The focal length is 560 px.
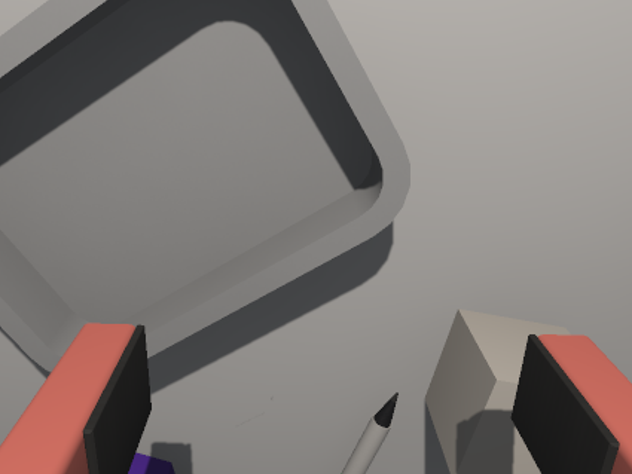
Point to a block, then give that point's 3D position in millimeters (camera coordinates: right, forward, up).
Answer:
(484, 401), at (50, 169, -50)

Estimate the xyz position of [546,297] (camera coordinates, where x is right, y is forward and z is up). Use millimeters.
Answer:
(81, 201, -22)

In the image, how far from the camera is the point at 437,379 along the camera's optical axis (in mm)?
207

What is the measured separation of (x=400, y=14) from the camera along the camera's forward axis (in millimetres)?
162

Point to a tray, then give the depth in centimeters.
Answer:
[144,158], 17.1 centimeters

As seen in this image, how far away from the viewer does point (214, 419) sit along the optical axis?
21.7cm

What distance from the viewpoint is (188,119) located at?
0.167m

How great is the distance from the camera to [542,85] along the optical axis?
6.77 inches

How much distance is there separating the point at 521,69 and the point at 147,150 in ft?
0.377

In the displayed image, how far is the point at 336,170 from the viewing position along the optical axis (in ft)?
0.577

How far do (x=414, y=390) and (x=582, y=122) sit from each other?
11.0 centimetres

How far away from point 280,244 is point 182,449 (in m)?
0.106

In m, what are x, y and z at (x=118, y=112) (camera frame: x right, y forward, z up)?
(-0.059, 0.165, 0.037)

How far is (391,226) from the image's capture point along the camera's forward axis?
18.8 centimetres

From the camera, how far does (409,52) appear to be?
16.6cm
